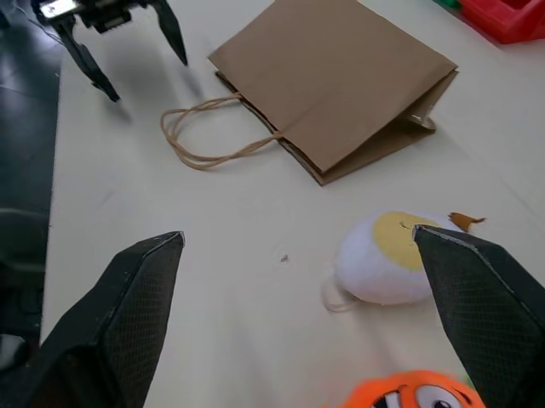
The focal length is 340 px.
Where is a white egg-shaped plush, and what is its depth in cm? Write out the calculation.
Position in the image: (379, 268)
Edge pixels: (371, 302), (411, 211)
Size in the image = √((411 − 371)² + (302 − 211)²) = 99 px
True size ≈ 6.6 cm
Depth = focal length × true size / size in the image = 340 × 6.6 / 99 = 22.7 cm
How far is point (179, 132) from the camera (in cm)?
32.0
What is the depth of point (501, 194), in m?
0.30
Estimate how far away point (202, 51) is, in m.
0.40
